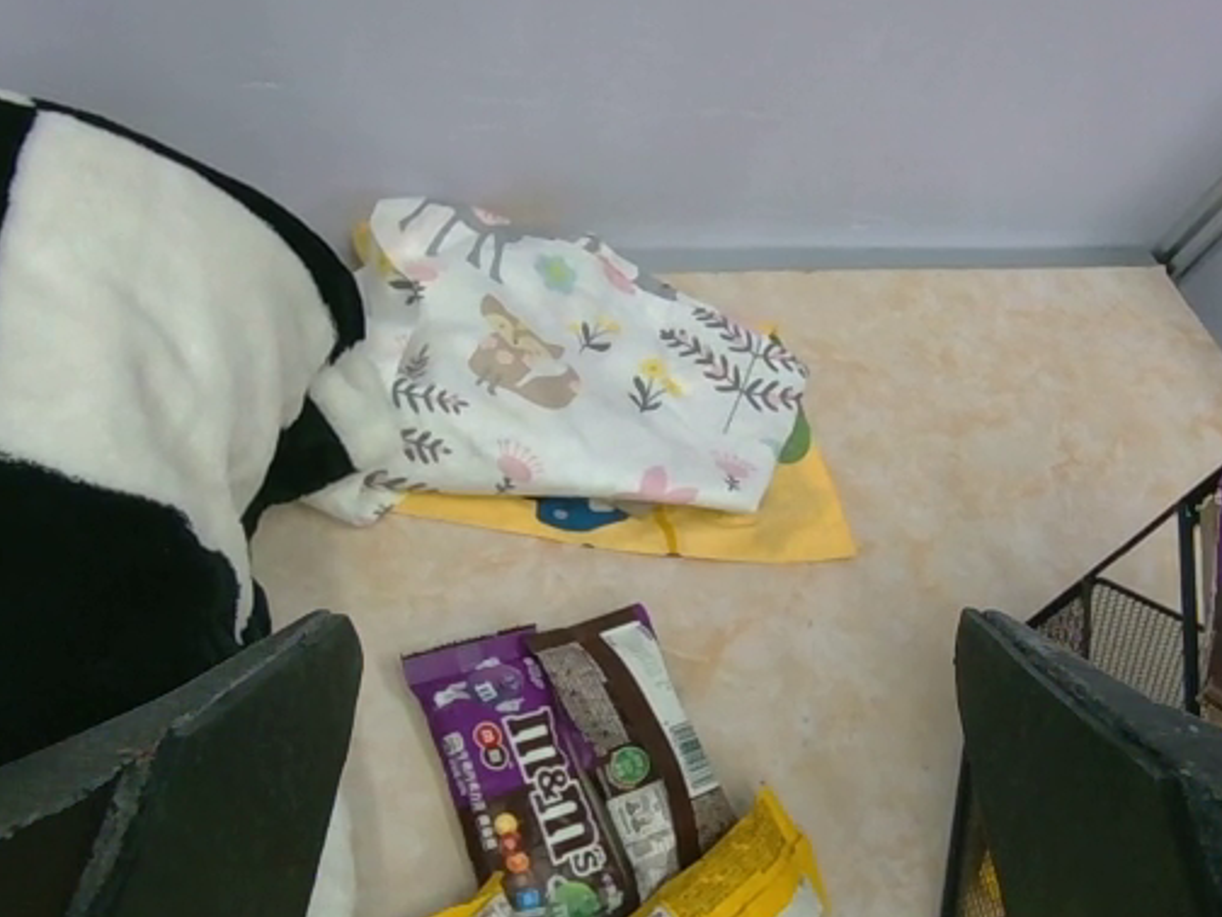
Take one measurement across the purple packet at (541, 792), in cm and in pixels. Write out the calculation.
Physical size ≈ 5.5 cm
Endpoints: (462, 820), (586, 777)
Size in pixels = sqrt((586 - 462)^2 + (820 - 777)^2) = 131 px
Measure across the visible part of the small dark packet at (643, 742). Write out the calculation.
Physical size ≈ 4.3 cm
Endpoints: (597, 762), (688, 723)
Size in pixels = sqrt((688 - 597)^2 + (762 - 723)^2) = 99 px
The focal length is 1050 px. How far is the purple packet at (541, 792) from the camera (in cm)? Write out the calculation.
Distance = focal length * physical size / size in pixels = 1050 * 5.5 / 131 = 44.1 cm
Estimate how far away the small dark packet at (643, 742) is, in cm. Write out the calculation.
Distance = focal length * physical size / size in pixels = 1050 * 4.3 / 99 = 45.6 cm
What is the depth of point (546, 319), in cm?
56.0
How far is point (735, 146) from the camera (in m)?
0.642
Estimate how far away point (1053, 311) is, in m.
0.774
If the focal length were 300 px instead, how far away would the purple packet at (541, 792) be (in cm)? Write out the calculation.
Distance = focal length * physical size / size in pixels = 300 * 5.5 / 131 = 12.6 cm
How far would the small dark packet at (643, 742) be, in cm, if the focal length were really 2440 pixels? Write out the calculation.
Distance = focal length * physical size / size in pixels = 2440 * 4.3 / 99 = 106.0 cm
